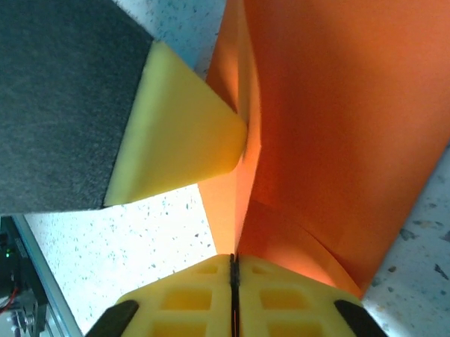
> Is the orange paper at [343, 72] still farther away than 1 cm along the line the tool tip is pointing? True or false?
True
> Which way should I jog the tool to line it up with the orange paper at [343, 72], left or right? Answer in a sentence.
Relative to the end effector, the orange paper at [343, 72] falls on the right.
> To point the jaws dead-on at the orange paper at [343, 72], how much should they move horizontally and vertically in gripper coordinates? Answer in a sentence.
To center the orange paper at [343, 72] on the tool axis, the gripper moves 3.4 cm to the right and 5.7 cm up.
